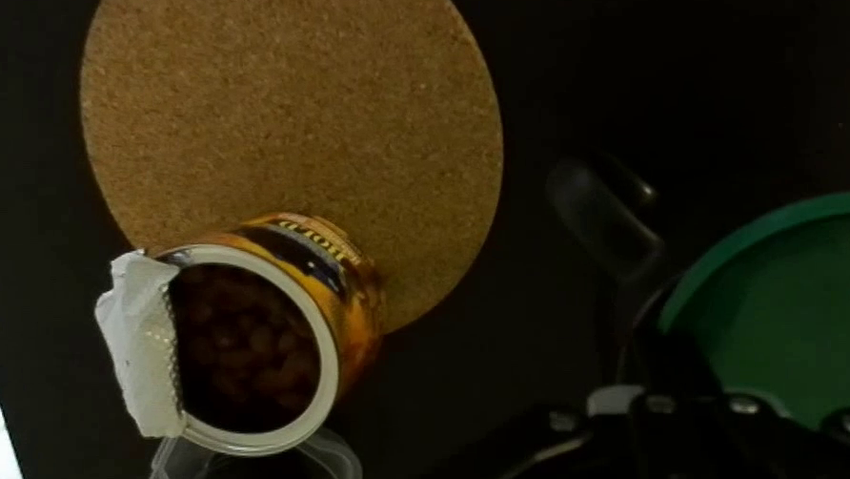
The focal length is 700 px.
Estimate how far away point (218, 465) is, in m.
0.319
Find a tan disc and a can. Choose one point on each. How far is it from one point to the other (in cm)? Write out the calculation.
Tan disc: pixel (286, 82), depth ≈ 28.6 cm
Can: pixel (286, 247), depth ≈ 26.2 cm
Offset across the image ≈ 7.0 cm
Depth offset = 28.6 − 26.2 = 2.4 cm
Total distance = √(offset across the image² + depth offset²) = √(7.0² + 2.4²) = 7.4 cm
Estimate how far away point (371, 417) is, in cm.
34.5
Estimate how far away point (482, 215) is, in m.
0.295
